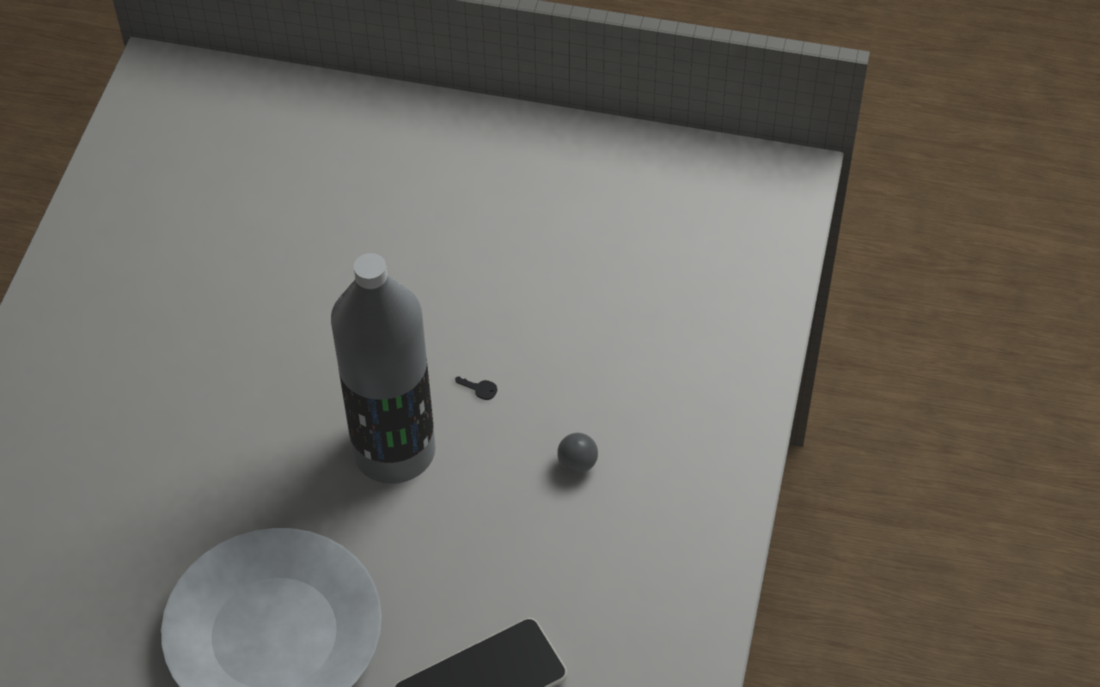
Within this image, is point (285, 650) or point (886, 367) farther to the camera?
point (886, 367)

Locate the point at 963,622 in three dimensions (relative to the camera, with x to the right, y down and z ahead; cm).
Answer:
(55.5, 37.4, 270.6)

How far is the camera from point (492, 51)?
236.0 cm

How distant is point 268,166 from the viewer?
235.9cm

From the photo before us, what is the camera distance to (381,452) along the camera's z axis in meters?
2.053

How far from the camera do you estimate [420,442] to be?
206.4cm

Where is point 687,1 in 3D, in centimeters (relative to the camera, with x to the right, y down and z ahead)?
(23.2, -57.7, 339.9)

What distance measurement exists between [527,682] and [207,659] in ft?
1.032

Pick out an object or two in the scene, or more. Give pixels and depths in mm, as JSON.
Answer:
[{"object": "ball", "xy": [577, 452], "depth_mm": 2074}, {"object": "bottle", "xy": [383, 374], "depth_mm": 1942}]

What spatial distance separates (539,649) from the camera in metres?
1.977

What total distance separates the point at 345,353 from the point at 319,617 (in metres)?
0.275

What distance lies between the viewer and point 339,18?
2.375 metres

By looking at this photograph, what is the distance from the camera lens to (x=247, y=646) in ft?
6.519

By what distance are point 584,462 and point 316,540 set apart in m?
0.285

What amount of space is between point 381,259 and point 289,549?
34.4cm

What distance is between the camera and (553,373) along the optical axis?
7.155 feet

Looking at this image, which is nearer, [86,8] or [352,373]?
[352,373]
